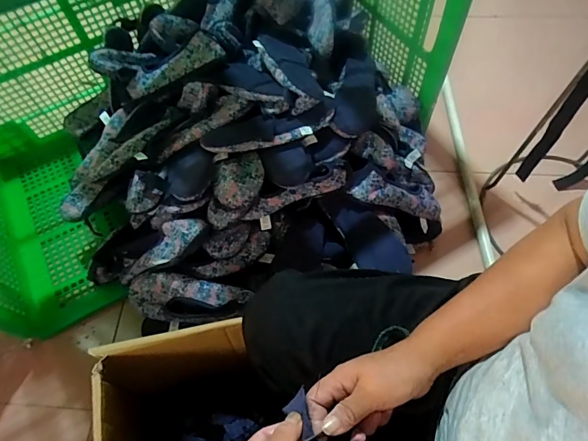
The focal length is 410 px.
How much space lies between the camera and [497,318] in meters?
0.391

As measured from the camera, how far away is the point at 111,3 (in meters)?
0.966

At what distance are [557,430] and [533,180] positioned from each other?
34.33 inches

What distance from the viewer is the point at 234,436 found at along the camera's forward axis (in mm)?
708

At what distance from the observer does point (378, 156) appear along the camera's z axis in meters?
0.827

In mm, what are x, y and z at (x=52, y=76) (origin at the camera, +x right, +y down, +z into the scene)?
(-601, -359, 1026)

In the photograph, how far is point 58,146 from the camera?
45.45 inches

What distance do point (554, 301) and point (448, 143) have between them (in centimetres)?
81.1

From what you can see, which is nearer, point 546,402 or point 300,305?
point 546,402

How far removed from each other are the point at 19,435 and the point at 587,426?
96.3 centimetres

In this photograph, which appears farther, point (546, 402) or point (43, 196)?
point (43, 196)

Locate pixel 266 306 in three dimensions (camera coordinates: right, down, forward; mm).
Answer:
(-33, 104, 497)

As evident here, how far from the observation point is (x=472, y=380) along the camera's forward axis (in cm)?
39.2

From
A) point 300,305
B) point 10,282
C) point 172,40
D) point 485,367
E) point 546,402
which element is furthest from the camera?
point 172,40

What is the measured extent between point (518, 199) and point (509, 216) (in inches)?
2.07

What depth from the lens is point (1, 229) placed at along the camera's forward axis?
3.143ft

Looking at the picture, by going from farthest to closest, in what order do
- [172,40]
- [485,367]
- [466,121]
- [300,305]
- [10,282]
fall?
[466,121] > [172,40] > [10,282] > [300,305] > [485,367]

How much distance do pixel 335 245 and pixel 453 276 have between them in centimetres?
27.1

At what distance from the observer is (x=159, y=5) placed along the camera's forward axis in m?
1.023

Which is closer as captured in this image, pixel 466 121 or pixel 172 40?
pixel 172 40

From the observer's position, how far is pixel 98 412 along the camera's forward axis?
55.2cm

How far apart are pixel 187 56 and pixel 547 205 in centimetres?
90.1

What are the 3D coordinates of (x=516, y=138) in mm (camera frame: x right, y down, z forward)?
(831, -305, 1537)
